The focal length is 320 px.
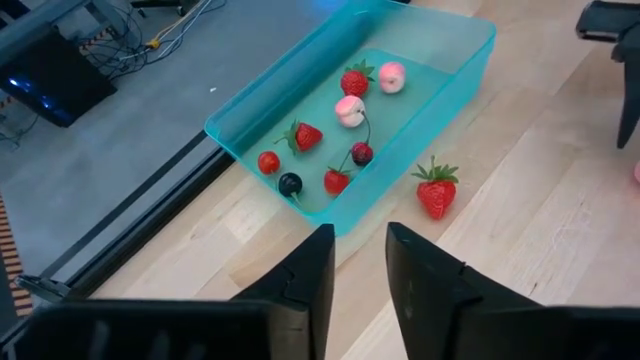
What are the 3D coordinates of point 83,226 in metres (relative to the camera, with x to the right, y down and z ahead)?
(-1.234, 0.222, 1.653)

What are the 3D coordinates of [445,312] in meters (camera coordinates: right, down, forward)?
(0.024, 0.025, 0.062)

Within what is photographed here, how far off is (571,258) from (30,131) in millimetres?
3178

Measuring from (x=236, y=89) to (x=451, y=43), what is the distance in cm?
175.9

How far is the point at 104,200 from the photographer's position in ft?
5.642

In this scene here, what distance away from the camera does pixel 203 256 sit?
33.1 centimetres

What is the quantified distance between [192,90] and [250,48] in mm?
470

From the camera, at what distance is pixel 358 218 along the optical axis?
0.301 m

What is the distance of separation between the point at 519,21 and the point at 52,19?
8.816 feet

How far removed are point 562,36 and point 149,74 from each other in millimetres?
2558

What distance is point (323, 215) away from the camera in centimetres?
25.4

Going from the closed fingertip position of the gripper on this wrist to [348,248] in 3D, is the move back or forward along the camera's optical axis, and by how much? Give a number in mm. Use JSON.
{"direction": "forward", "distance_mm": 184}

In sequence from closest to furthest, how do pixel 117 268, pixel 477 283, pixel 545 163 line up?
pixel 477 283, pixel 545 163, pixel 117 268

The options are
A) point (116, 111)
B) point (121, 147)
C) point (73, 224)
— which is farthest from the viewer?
point (116, 111)

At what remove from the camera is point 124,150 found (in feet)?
6.268

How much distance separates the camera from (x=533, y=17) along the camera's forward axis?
389 millimetres

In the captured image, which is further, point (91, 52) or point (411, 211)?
point (91, 52)

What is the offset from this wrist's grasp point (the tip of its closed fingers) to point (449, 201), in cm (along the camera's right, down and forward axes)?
(9.8, -0.4, 16.6)

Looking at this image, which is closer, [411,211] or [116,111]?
[411,211]

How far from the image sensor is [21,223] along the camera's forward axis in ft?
5.918

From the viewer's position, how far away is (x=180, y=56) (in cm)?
232.9

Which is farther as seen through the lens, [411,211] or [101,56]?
[101,56]

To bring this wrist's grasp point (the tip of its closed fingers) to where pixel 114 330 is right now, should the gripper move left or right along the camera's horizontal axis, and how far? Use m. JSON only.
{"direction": "left", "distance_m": 0.033}

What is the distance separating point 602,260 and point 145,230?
41.9 centimetres

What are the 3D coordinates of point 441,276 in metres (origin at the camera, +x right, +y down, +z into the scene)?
(0.025, 0.020, 0.068)

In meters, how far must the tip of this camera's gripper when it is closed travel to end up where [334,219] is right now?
0.161

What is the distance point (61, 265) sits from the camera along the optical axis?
1544 mm
